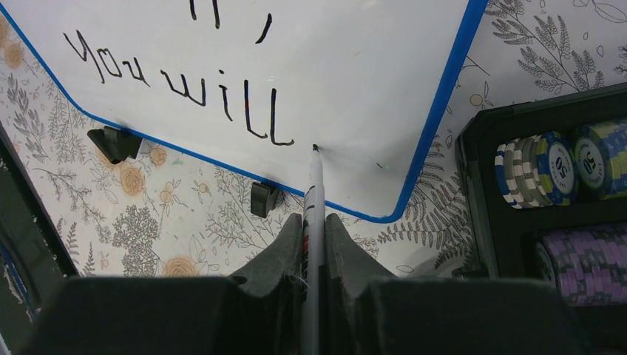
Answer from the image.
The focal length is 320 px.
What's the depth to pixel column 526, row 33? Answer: Approx. 0.216 meters
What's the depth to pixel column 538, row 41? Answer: Approx. 0.214 meters
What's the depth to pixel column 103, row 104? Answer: Approx. 0.259 meters
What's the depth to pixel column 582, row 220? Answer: Approx. 0.165 meters
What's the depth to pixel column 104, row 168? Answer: Approx. 0.320 meters
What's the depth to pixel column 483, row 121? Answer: Approx. 0.179 meters
